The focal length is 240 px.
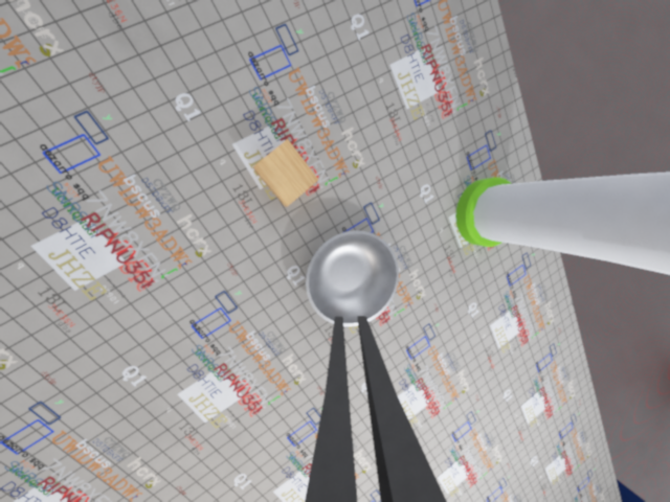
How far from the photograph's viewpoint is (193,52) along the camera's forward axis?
0.21 metres

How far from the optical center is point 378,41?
9.97 inches

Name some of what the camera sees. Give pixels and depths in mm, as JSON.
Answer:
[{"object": "bowl", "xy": [352, 277], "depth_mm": 286}, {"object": "block", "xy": [286, 173], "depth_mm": 224}]

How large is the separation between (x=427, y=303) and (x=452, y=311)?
0.05 meters

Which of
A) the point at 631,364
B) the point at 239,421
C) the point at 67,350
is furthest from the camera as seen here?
the point at 631,364

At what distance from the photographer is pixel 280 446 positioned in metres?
0.30

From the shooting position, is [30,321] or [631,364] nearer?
[30,321]

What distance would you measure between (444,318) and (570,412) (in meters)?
0.39

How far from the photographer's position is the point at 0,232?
0.648 ft

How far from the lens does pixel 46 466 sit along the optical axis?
23.5 centimetres

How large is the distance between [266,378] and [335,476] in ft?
0.81

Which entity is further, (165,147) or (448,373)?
(448,373)

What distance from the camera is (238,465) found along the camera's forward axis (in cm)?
29.1

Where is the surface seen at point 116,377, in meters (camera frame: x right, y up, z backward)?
(-0.218, -0.126, -0.239)

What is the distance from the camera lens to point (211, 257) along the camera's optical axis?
0.24 meters

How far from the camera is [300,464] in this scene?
31.6 centimetres

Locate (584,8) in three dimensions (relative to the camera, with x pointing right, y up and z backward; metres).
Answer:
(1.101, 1.068, -1.053)

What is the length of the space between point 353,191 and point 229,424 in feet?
1.01
